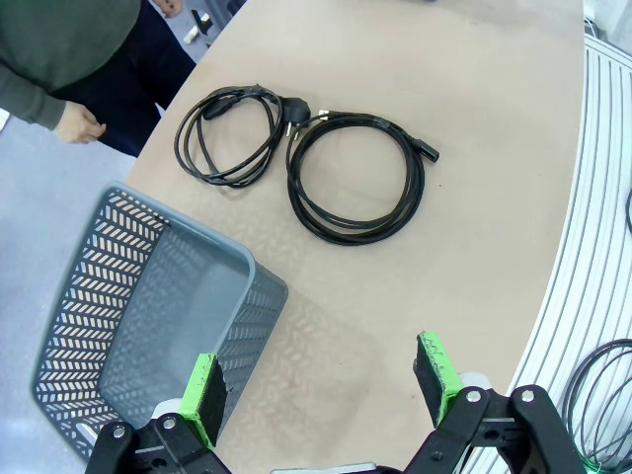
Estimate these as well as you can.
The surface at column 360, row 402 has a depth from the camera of 360 millimetres.
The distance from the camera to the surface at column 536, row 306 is 340 millimetres.
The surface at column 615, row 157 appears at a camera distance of 363 millimetres.
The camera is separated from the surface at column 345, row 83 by 460 millimetres.
